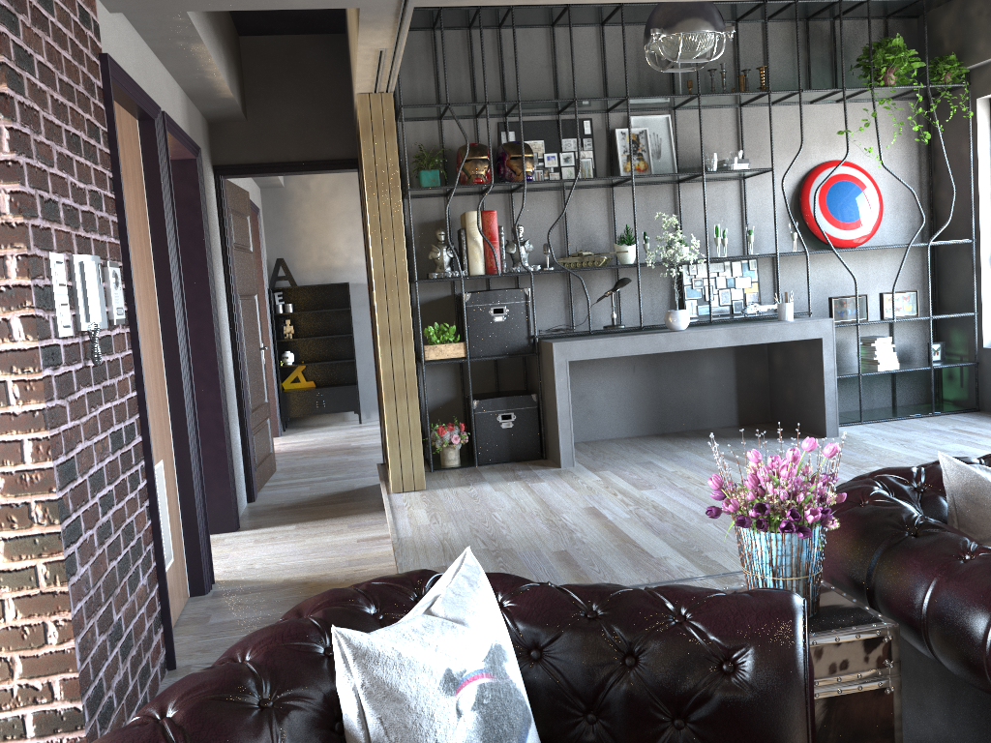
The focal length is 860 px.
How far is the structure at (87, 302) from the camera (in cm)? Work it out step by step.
Endpoints: (84, 254), (97, 364)
Physical size ≈ 38.3 cm
Apparent size = √((97 - 84)² + (364 - 254)²) = 111 px
Distance = focal length · physical size / apparent size = 860 · 38.3 / 111 = 296.7 cm
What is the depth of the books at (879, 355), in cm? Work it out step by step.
Endpoints: (860, 356), (896, 355)
Physical size ≈ 29.4 cm
Apparent size = √((896 - 860)² + (356 - 355)²) = 36 px
Distance = focal length · physical size / apparent size = 860 · 29.4 / 36 = 702.3 cm
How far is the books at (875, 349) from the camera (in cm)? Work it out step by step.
Endpoints: (860, 348), (893, 348)
Physical size ≈ 26.7 cm
Apparent size = 893 - 860 = 33 px
Distance = focal length · physical size / apparent size = 860 · 26.7 / 33 = 695.8 cm
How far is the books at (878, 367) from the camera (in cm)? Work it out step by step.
Endpoints: (861, 367), (899, 366)
Physical size ≈ 31.4 cm
Apparent size = √((899 - 861)² + (367 - 366)²) = 38 px
Distance = focal length · physical size / apparent size = 860 · 31.4 / 38 = 710.6 cm
